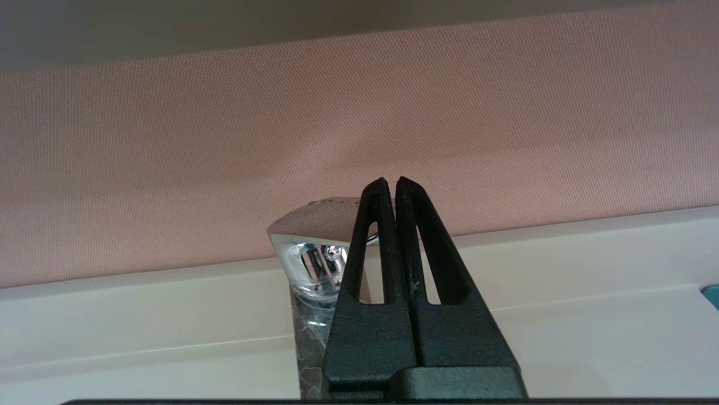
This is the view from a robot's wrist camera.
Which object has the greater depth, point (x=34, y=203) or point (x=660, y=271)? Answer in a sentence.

Point (x=660, y=271) is further.

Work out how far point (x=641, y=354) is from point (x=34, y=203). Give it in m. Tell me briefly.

Close to 0.457m.

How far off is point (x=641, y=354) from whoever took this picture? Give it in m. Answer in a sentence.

That's 0.277m.

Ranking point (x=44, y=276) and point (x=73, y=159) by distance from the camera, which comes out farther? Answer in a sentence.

That's point (x=44, y=276).

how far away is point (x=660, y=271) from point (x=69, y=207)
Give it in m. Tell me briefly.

Just about 0.455m.

